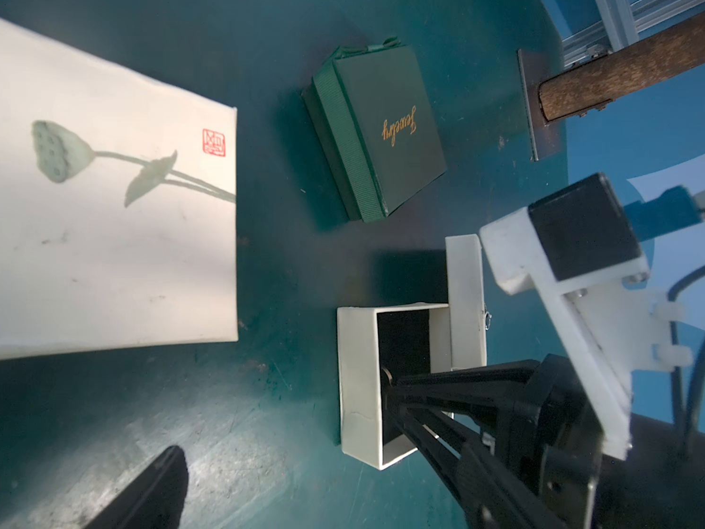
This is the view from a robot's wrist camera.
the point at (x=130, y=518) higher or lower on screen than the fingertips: lower
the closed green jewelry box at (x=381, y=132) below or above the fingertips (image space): above
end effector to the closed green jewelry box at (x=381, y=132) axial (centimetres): 13.6
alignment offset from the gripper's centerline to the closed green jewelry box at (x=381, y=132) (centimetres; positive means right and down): [3.4, -6.7]
